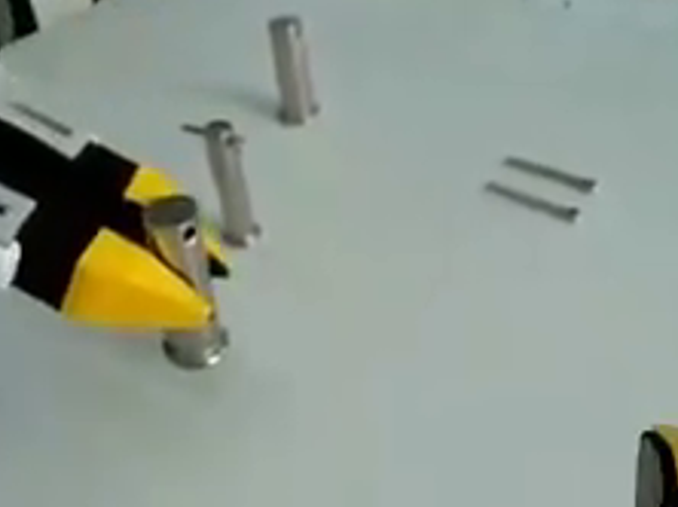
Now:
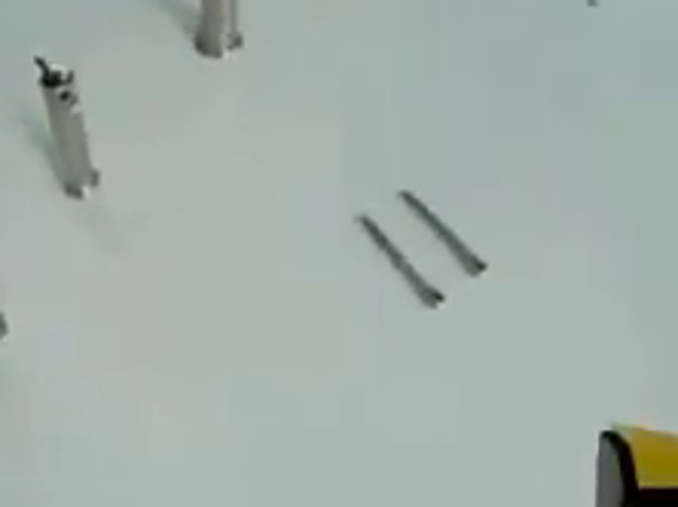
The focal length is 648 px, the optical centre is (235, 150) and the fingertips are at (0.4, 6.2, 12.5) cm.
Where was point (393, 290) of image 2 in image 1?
[535, 221]
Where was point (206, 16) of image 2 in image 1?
[285, 92]
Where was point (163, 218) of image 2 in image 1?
[327, 236]
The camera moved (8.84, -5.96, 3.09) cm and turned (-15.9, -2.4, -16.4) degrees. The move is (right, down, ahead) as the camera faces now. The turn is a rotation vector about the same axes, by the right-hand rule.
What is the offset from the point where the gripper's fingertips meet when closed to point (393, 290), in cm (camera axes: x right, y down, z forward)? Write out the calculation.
Match in image 1: (535, 221)
Lens distortion: too large to triangulate
Depth ≈ 25.2 cm
Right of the camera ≈ 6.4 cm
Down from the camera ≈ 5.7 cm
Offset = (right, down, depth) − fingertips = (6.4, 5.7, 25.2) − (0.4, 6.2, 12.5) = (6.0, -0.5, 12.7) cm
Would closing now pinch that exact spot? no
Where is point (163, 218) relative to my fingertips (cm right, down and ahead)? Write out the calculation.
Match in image 1: (327, 236)
Lens distortion: small
Corrected for the turn = (327, 236) rotated by (15.9, 2.4, 16.4) degrees = (352, 84)
Parallax in x = 352 − 163 = 189 px
Pixels from centre = 352 − 235 = 117 px
Depth = (focal length × move right − pixels from centre × move ahead) / parallax = (648 × 8.84 − 117 × 3.09) / 189 = (5728.32 − 361.53) / 189 = 5366.79 / 189 = 28.4 cm
Right of the camera = (x − centre x) × depth / focal length = (163 − 235) × 28.4 / 648 = -3.2 cm
Down from the camera = (y − centre y) × depth / focal length = (218 − 150) × 28.4 / 648 = 3.0 cm
Offset = (right, down, depth) − fingertips = (-3.2, 3.0, 28.4) − (0.4, 6.2, 12.5) = (-3.6, -3.2, 15.9) cm
Would closing now pinch that exact spot? no
